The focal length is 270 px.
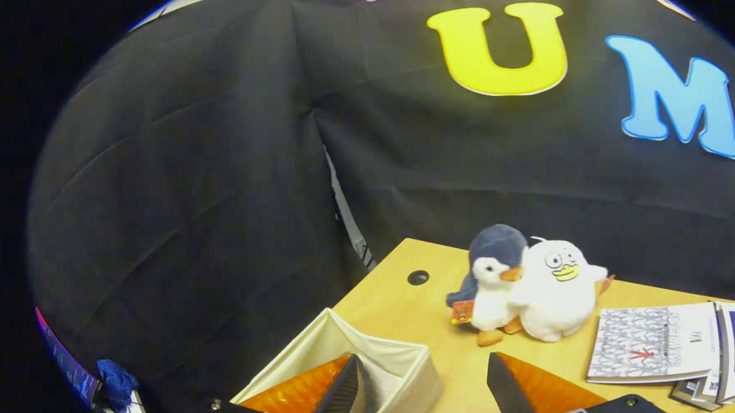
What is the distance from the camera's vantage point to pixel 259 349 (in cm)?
93.0

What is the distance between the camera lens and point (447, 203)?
75.6 cm

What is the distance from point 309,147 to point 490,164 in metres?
0.640

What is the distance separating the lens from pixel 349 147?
913 mm

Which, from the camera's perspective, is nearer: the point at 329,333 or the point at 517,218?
the point at 329,333

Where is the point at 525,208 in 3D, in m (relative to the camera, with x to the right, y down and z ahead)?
(0.390, -0.008, 0.600)

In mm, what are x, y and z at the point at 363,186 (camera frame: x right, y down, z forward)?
(-15, -81, 955)

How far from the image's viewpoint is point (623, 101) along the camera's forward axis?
0.335 m

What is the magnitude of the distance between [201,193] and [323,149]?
1.571 ft

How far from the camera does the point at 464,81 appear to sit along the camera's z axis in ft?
1.883

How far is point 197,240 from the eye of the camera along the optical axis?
772 millimetres

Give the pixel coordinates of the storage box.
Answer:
(397, 382)

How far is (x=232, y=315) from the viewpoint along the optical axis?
86.1 centimetres

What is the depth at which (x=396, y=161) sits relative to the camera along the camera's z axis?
0.825 m

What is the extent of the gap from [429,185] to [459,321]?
1.560 ft

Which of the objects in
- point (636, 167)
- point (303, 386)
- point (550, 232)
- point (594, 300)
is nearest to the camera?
point (303, 386)

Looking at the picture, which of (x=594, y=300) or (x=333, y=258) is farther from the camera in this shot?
(x=333, y=258)

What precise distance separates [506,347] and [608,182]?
0.472 m
